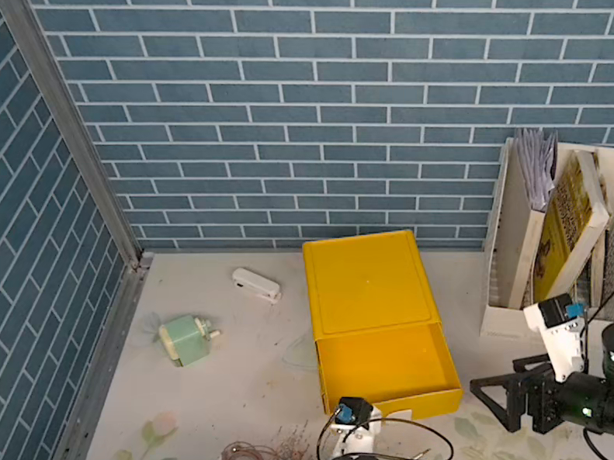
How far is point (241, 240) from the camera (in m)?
1.253
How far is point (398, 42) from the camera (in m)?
0.920
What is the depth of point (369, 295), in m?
0.874
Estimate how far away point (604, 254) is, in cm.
102.8
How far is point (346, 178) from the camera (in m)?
1.129
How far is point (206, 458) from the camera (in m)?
0.925
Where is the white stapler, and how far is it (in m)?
(244, 279), 1.151 m
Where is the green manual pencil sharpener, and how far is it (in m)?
(187, 337), 0.997 m
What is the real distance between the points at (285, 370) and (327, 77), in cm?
52.3
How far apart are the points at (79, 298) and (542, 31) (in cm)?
94.1
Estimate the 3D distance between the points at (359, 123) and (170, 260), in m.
0.522
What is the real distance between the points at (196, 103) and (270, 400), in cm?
53.9
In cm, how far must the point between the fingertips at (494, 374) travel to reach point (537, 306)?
12.2
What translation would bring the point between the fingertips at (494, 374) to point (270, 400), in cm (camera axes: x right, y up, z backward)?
-33.9, -8.3, -29.0
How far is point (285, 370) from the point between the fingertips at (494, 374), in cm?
46.9
